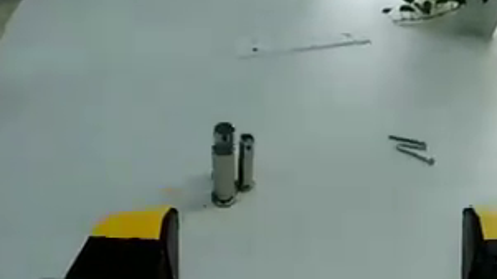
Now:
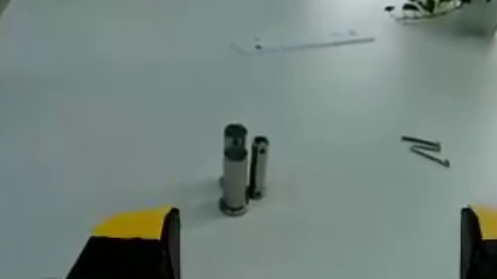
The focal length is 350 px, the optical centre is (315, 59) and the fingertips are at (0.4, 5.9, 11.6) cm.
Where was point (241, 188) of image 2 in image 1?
[230, 181]
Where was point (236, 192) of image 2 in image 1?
[226, 185]
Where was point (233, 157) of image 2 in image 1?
[221, 152]
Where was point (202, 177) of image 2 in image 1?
[196, 173]
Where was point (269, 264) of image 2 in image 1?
[262, 256]
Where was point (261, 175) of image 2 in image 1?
[249, 169]
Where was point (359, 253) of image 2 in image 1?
[349, 247]
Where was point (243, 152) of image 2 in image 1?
[231, 148]
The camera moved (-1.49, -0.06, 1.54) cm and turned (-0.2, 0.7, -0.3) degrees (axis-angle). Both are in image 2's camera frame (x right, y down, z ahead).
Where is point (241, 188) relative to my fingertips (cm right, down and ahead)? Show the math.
Match in image 1: (230, 181)
Lens distortion: too large to triangulate
Depth by eye ~ 27.2 cm
Right of the camera ~ -6.1 cm
Down from the camera ~ 10.7 cm
Offset = (right, down, depth) - fingertips = (-6.1, 10.7, 27.2) - (0.4, 5.9, 11.6) = (-6.5, 4.8, 15.6) cm
Would the fingertips close on that exact spot? no
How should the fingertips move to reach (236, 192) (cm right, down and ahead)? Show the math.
Match in image 1: (226, 185)
Lens distortion: too large to triangulate
Depth by eye ~ 27.0 cm
Right of the camera ~ -6.5 cm
Down from the camera ~ 11.0 cm
Offset = (right, down, depth) - fingertips = (-6.5, 11.0, 27.0) - (0.4, 5.9, 11.6) = (-6.9, 5.1, 15.4) cm
Would the fingertips close on that exact spot? no
